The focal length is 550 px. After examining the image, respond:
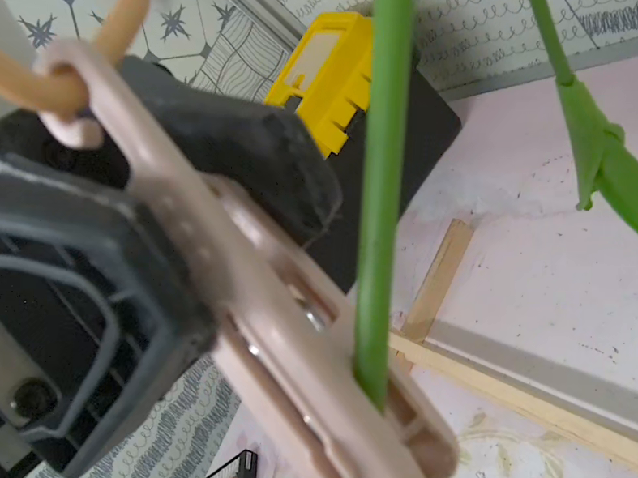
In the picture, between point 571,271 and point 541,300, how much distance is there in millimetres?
33

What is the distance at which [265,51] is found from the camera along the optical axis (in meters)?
0.832

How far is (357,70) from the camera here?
59.4 centimetres

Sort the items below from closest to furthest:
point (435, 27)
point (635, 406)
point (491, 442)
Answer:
point (635, 406), point (491, 442), point (435, 27)

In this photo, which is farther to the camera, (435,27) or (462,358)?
(435,27)

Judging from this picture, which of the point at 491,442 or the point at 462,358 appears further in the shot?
the point at 462,358

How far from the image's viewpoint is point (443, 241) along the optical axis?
0.553m

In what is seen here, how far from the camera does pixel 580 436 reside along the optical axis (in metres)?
0.320

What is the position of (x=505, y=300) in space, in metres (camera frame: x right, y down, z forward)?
(0.171, 0.053, 0.482)

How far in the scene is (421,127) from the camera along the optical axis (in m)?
0.645

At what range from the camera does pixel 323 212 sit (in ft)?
0.282

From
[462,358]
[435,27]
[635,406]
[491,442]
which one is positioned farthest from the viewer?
[435,27]

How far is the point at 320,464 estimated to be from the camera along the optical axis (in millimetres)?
71

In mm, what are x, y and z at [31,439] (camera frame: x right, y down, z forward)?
(-60, 40, 114)

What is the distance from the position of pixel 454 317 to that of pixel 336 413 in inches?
18.64

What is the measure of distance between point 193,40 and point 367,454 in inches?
31.04

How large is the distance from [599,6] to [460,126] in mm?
188

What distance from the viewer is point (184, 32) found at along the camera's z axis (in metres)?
0.781

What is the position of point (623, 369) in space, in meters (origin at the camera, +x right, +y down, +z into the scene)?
(0.216, 0.086, 0.365)

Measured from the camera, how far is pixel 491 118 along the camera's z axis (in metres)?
0.634

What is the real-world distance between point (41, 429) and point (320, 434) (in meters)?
0.070

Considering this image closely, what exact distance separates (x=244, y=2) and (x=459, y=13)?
318 mm

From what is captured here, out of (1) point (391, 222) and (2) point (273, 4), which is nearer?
(1) point (391, 222)
